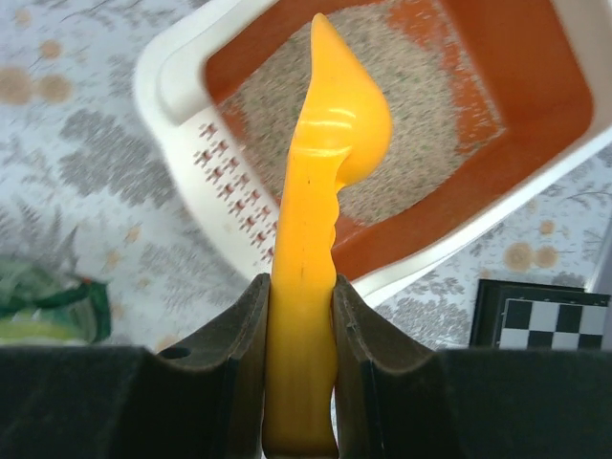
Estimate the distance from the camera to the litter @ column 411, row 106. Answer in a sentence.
It's 0.426 m away.

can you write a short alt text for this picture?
a gripper holds a yellow-orange tool above an open bin with grainy material at the bottom.

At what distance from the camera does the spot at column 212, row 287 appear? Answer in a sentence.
It's 0.427 m away.

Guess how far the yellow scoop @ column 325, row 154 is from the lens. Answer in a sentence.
That's 0.158 m.

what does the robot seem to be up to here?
it seems to be using a scoop to tend to a litter box.

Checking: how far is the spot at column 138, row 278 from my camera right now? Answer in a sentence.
That's 0.413 m.

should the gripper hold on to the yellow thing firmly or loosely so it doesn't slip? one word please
firmly

